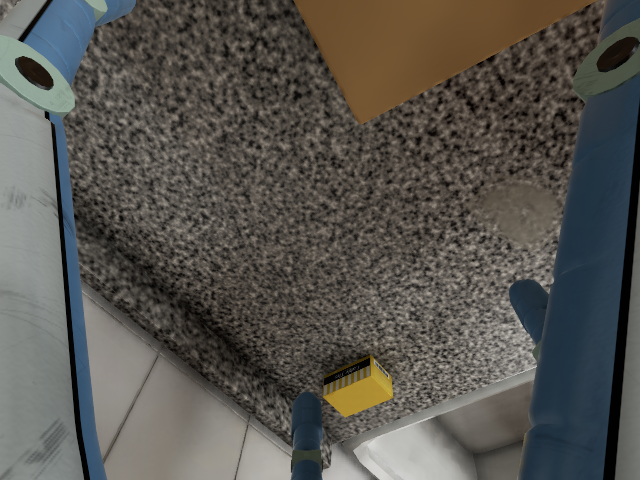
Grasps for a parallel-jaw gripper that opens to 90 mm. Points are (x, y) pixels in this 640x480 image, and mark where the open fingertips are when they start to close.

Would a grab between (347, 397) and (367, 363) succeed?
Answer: No

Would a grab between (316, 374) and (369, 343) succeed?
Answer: No

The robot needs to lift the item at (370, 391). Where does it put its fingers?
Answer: [[322, 385], [371, 354]]

